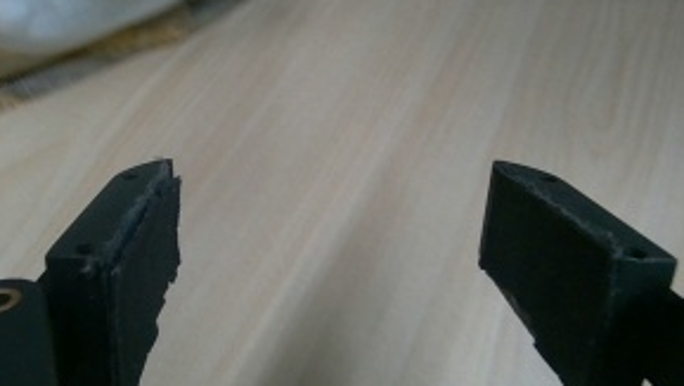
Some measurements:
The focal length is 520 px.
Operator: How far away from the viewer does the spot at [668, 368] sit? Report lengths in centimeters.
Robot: Roughly 7.4 cm.
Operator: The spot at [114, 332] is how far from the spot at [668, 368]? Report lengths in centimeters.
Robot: Around 7.4 cm, point to point.
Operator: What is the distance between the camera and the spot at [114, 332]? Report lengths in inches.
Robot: Roughly 2.6 in.
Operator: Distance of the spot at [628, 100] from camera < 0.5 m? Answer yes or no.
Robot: yes
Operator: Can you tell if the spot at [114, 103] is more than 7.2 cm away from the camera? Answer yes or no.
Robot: yes
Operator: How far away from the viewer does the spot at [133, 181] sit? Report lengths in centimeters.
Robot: It's roughly 8.7 cm from the lens.
